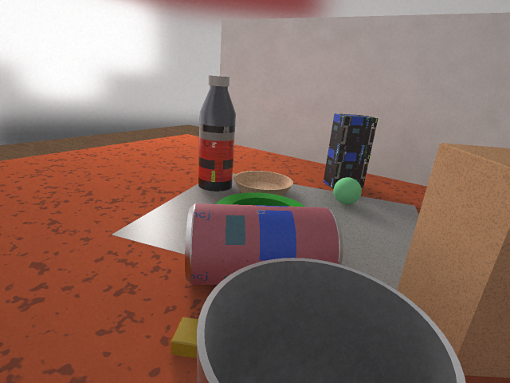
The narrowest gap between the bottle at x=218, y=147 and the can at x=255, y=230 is 17.8cm.
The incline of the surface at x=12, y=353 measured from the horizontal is 0 deg.
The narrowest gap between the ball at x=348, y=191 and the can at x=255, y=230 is 15.5cm.
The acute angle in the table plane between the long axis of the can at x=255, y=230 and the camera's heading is 82 deg.
